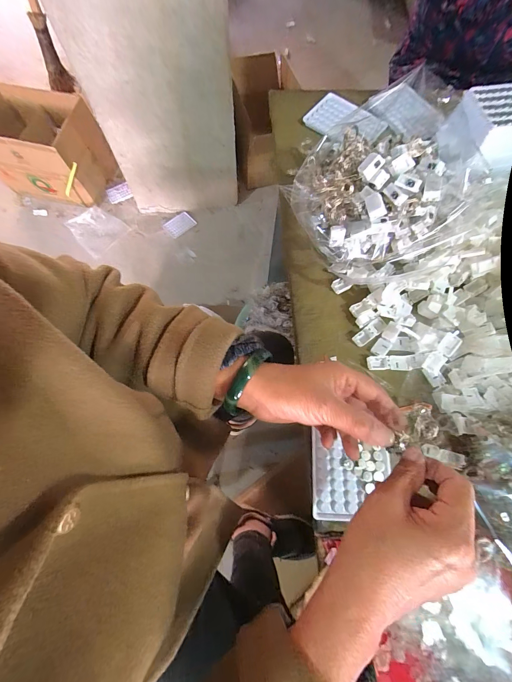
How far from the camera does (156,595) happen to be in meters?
0.18

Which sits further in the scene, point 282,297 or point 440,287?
point 282,297

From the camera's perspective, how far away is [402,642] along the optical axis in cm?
28.3

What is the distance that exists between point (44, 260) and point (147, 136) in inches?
36.51

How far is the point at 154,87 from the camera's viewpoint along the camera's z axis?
795 millimetres

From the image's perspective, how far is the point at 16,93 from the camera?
108.0cm

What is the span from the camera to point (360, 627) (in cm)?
18.2

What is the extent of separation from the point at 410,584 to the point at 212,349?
216mm

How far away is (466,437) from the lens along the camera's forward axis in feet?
1.14

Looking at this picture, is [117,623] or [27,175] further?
[27,175]

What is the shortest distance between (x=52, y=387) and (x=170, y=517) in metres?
0.13

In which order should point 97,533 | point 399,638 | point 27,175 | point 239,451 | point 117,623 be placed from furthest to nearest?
1. point 27,175
2. point 239,451
3. point 399,638
4. point 97,533
5. point 117,623

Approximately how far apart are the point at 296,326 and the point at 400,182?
8.28 inches

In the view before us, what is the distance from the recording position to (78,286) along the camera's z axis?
10.29 inches

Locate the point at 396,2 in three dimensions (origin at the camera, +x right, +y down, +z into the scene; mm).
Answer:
(700, -1692, 1430)

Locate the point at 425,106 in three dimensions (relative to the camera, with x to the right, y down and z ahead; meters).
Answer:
(0.290, -0.401, 0.490)

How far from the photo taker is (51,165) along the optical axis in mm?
1061

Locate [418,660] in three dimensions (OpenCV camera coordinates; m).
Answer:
(0.158, 0.310, 0.277)

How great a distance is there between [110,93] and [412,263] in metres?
0.97

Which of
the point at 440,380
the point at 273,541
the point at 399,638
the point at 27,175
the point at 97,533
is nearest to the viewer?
the point at 97,533

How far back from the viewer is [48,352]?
176mm

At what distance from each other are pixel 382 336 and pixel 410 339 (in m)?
0.04

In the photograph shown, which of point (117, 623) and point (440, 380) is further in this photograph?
point (440, 380)
